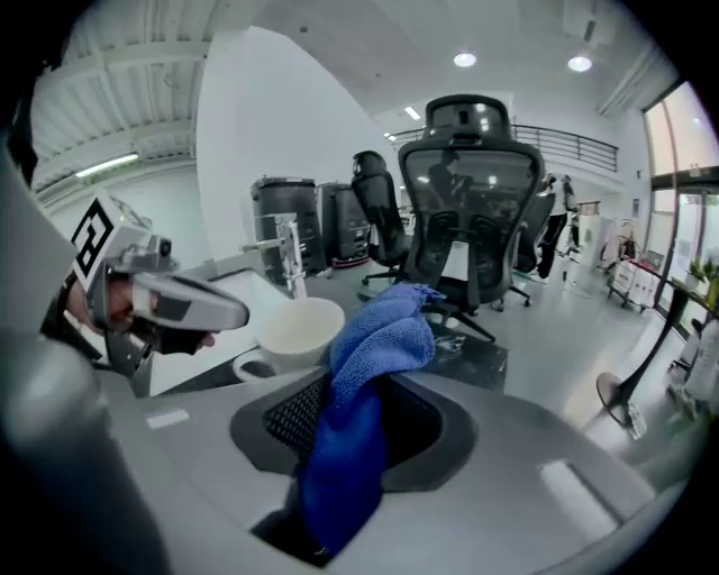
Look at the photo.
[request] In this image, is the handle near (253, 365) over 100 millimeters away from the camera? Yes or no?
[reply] yes
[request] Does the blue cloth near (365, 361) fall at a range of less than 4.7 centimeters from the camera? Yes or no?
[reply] no
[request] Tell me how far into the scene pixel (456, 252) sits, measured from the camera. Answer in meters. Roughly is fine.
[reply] 0.61 meters
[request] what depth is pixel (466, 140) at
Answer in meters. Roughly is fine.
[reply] 0.36 meters
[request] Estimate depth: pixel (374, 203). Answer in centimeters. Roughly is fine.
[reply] 114 centimeters
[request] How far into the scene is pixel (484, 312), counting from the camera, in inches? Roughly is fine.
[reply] 47 inches
